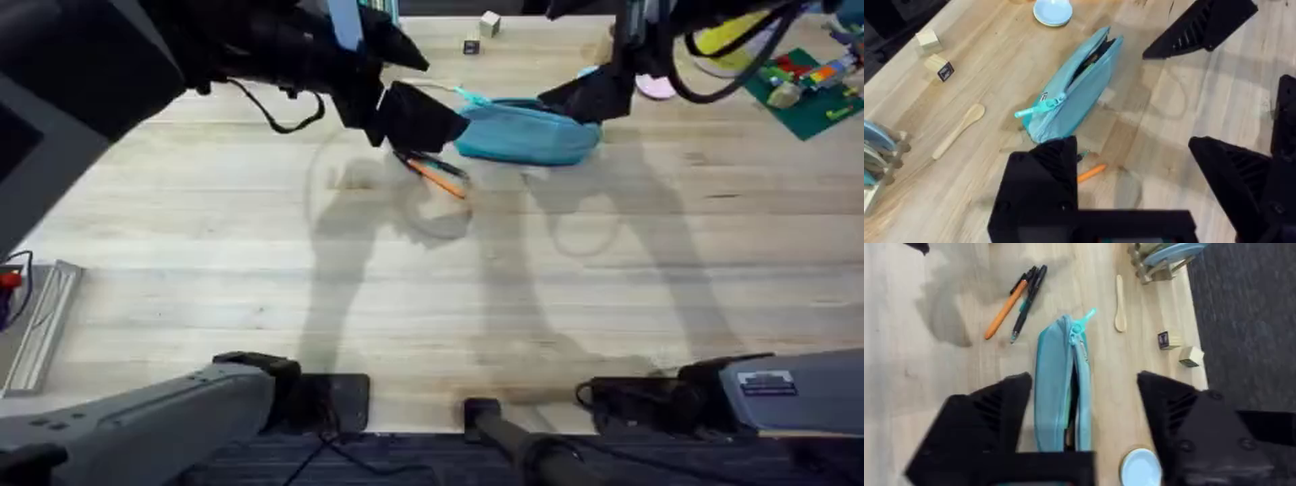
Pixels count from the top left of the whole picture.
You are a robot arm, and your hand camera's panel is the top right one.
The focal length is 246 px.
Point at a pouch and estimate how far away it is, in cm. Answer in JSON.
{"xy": [1076, 85], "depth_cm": 35.6}
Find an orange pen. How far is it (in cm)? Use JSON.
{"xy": [1091, 173], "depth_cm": 39.6}
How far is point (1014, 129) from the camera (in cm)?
41.6
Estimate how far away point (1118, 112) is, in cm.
45.4
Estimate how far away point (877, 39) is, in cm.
132.5
